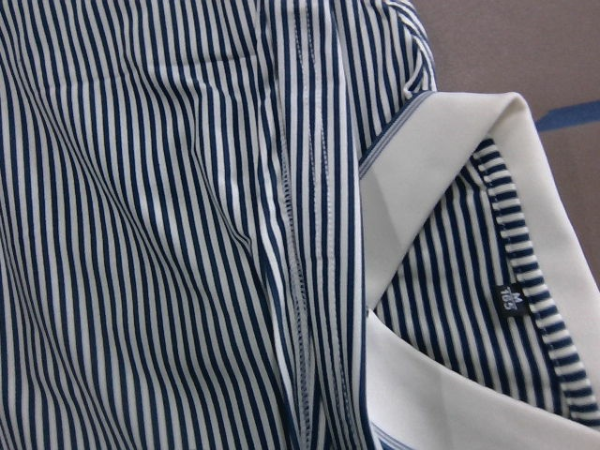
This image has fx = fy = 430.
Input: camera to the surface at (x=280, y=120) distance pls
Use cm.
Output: Its depth is about 22.0 centimetres.
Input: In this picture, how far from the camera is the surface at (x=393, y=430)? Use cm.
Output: Approximately 18.8 centimetres.
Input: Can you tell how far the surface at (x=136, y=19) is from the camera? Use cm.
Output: Looks like 24.4 centimetres.
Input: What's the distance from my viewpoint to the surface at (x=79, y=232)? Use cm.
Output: That's 23.4 centimetres.
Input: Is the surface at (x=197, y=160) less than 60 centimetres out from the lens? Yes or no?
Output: yes
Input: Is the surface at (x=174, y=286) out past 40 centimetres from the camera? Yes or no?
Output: no
